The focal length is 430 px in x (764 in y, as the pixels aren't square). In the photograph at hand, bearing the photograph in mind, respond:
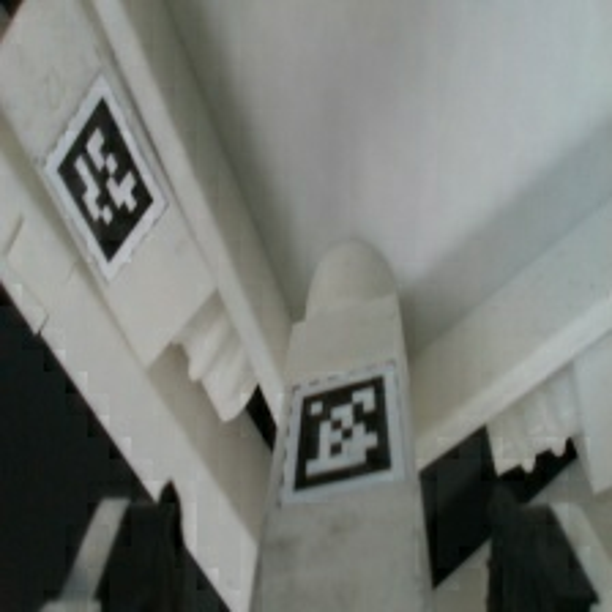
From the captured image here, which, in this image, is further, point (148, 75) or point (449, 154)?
point (449, 154)

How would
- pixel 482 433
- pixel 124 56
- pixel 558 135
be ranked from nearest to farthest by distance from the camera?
pixel 124 56
pixel 558 135
pixel 482 433

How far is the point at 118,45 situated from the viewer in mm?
110

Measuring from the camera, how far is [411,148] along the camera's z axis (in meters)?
0.138

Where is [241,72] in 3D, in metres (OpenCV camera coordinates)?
(-0.021, -0.040, 0.135)

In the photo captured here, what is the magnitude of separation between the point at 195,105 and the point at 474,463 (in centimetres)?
12.6

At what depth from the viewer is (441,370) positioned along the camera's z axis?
0.471ft

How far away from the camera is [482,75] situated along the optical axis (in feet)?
0.428

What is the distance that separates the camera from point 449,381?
0.455ft

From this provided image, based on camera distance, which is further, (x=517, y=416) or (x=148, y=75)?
(x=517, y=416)

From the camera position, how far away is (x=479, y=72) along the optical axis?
0.130m

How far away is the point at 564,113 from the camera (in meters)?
0.131

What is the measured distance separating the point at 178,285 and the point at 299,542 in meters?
0.065

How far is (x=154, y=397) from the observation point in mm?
138

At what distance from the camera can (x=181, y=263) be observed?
12.5 centimetres

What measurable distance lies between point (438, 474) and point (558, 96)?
0.087 metres

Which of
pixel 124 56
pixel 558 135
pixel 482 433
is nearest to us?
pixel 124 56

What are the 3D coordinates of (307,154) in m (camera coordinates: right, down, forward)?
(-0.001, -0.027, 0.141)

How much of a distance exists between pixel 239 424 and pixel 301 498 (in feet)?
0.261

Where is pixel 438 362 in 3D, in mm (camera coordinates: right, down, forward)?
(44, 12, 147)

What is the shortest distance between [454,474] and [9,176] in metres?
0.161

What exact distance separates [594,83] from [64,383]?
0.196 metres
